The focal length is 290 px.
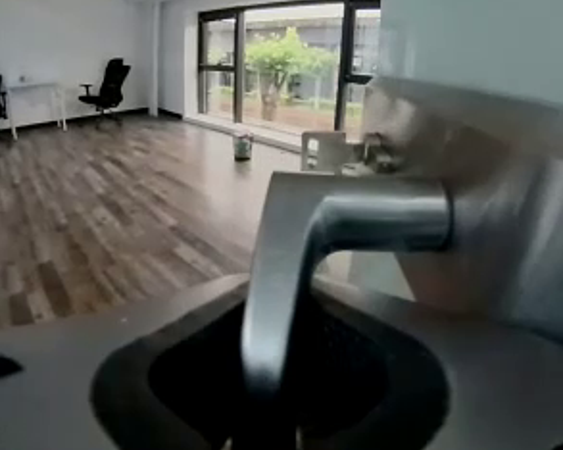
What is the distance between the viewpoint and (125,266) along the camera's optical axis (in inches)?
60.90

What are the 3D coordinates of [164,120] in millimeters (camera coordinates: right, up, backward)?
(-2010, 1689, -4454)

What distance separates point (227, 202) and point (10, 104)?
3.664 m

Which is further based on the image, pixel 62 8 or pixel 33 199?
pixel 62 8

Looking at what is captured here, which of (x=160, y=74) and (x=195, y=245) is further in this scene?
(x=160, y=74)

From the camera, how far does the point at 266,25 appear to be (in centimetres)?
319.0

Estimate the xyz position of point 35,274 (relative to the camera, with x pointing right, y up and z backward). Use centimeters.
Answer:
(-134.0, -36.2, -137.6)

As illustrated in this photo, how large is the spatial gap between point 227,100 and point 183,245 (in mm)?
3128

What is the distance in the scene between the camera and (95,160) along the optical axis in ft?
9.042

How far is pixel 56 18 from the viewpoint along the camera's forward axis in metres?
2.931

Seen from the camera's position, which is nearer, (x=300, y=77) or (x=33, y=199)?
(x=33, y=199)

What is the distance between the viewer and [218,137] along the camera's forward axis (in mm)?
3708

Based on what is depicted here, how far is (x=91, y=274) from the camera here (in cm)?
145.2

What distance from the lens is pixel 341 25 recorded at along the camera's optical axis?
263.2 cm

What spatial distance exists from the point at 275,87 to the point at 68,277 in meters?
3.220

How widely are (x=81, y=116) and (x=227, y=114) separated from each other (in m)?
2.514

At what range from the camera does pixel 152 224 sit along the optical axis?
1915 millimetres
